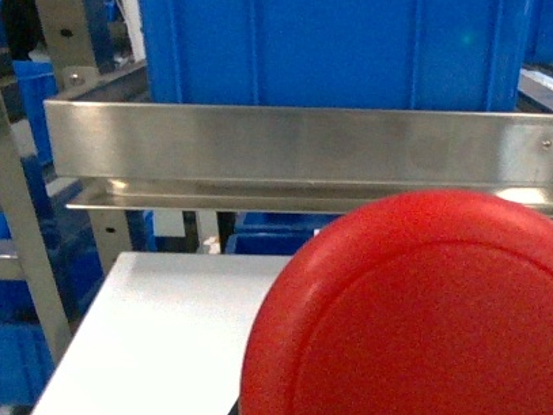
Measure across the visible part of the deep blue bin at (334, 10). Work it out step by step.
True size ≈ 32.0 cm
Edge pixels: (141, 6), (529, 15)
Apparent size = sqrt((529 - 141)^2 + (15 - 6)^2) = 388 px
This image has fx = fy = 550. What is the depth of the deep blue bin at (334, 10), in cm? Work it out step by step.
Depth = focal length * true size / apparent size = 550 * 32.0 / 388 = 45.4 cm
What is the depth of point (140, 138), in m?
0.48
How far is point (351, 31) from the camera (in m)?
0.45
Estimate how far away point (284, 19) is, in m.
0.45
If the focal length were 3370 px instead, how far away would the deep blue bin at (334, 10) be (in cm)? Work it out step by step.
Depth = focal length * true size / apparent size = 3370 * 32.0 / 388 = 277.9 cm
